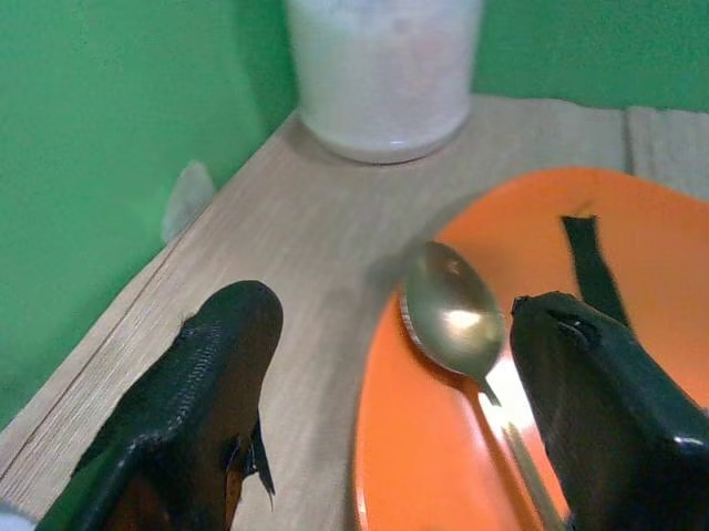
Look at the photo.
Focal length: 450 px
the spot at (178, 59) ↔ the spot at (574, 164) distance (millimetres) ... 229
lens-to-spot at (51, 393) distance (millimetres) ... 194
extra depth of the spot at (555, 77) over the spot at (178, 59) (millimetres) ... 91
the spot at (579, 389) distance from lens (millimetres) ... 73
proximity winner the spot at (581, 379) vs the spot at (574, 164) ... spot at (581, 379)
